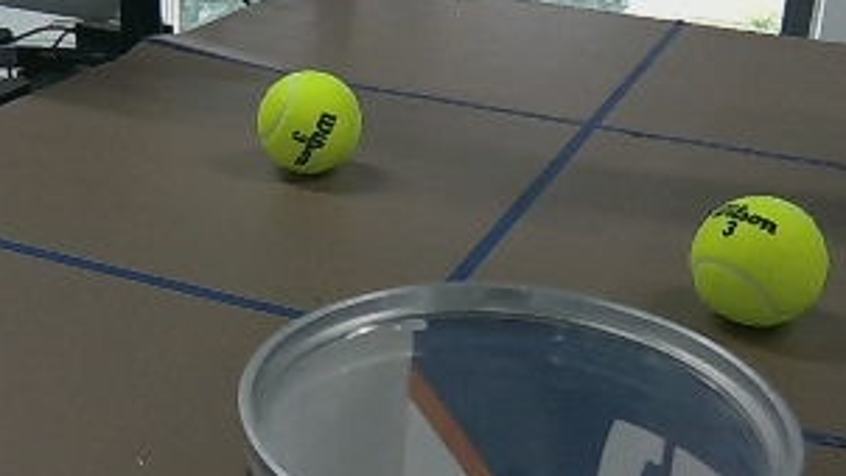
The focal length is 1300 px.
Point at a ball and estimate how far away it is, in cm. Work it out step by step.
Pixel: (760, 245)
Edges: (690, 261), (827, 261)
Size in pixels = 827 − 690 = 137 px
Real size ≈ 6.8 cm
Distance from the camera = focal length × real size ÷ size in pixels = 1300 × 6.8 ÷ 137 = 64.5 cm
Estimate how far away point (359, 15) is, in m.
1.281
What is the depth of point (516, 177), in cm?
87.9
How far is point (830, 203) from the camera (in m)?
0.868
